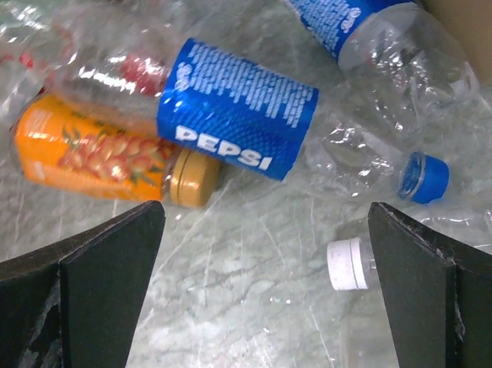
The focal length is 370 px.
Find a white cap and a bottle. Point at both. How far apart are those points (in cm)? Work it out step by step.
White cap: at (346, 273), depth ≈ 21.5 cm
Bottle: at (93, 152), depth ≈ 20.4 cm
Difference across the image ≈ 16.0 cm
Depth difference = 21.5 - 20.4 = 1.1 cm
Straight-line distance = √(difference across the image² + depth difference²) = √(16.0² + 1.1²) = 16.0 cm
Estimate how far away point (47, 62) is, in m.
0.187
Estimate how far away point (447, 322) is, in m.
0.080
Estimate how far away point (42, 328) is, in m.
0.076
